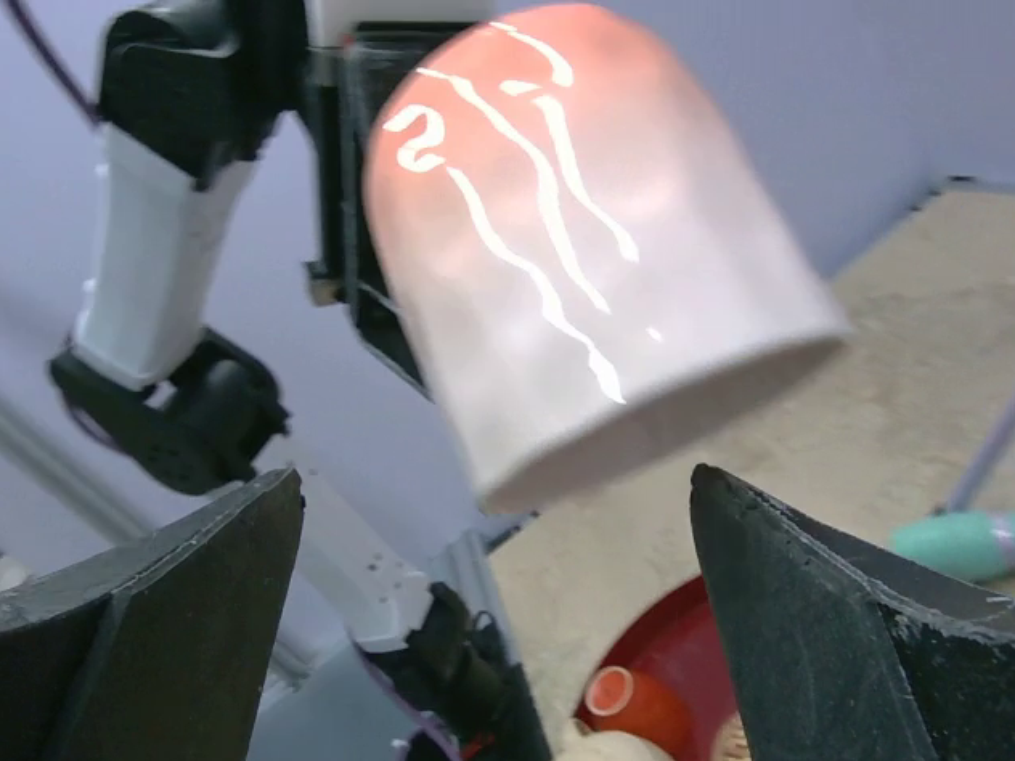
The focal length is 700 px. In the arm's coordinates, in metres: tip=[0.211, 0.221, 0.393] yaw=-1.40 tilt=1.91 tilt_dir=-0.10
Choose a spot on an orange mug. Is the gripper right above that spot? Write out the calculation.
Orange mug: at (633, 705)
Where the gripper would land: below the image
Offset right in the image ~ -0.106 m
Offset up in the image ~ 0.253 m
Image right, in the arm's axes = (cos(yaw), sin(yaw)) = (cos(-1.40), sin(-1.40)) = (0.170, -0.985)
Image up, in the arm's axes = (-sin(yaw), cos(yaw)) = (0.985, 0.170)
Move = offset right * image right + offset up * image up = -0.106 * (0.170, -0.985) + 0.253 * (0.985, 0.170) = (0.231, 0.147) m
Target = tip + move = (0.211, 0.221) + (0.231, 0.147) = (0.442, 0.368) m
Length of the move = sqrt(0.231**2 + 0.147**2) = 0.274 m
Lined up (within 0.02 m)? 0.274 >= 0.02, so no
